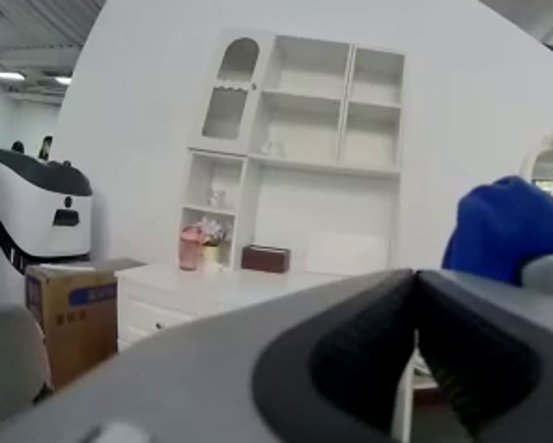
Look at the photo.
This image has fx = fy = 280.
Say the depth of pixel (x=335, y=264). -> Roughly 57.1 inches from the viewpoint.
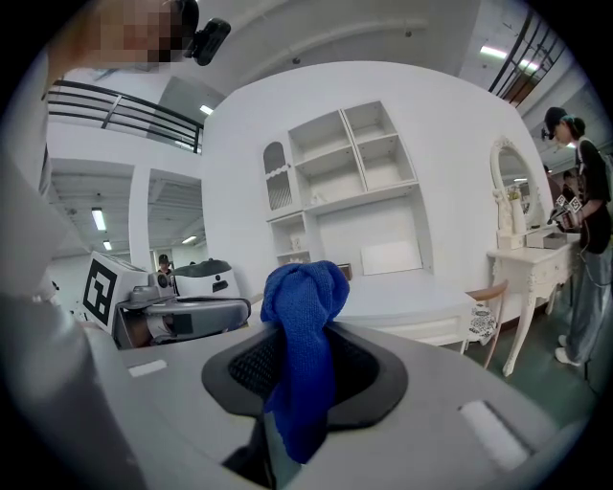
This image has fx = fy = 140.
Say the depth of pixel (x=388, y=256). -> Roughly 36.8 inches from the viewpoint.
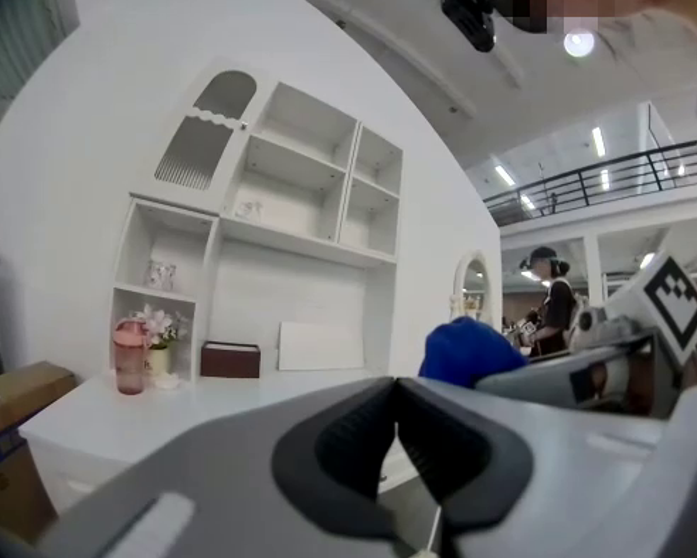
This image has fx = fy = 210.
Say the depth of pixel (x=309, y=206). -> Roughly 39.7 inches from the viewpoint.
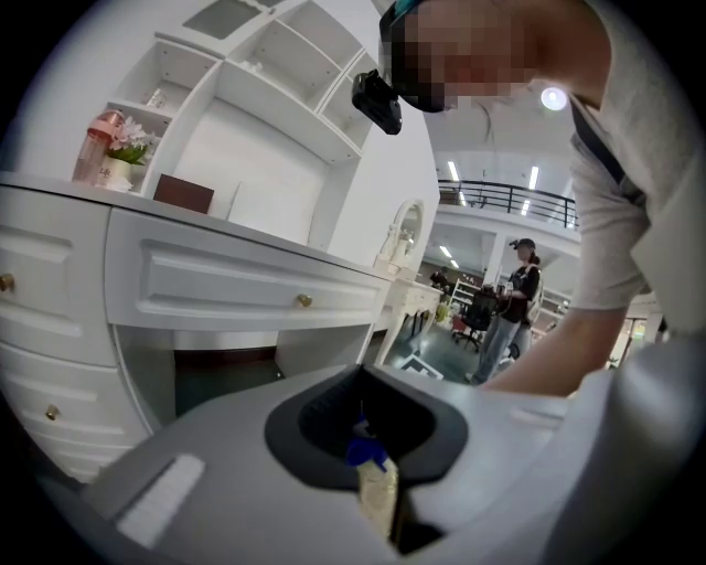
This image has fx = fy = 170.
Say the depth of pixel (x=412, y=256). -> Roughly 71.7 inches from the viewpoint.
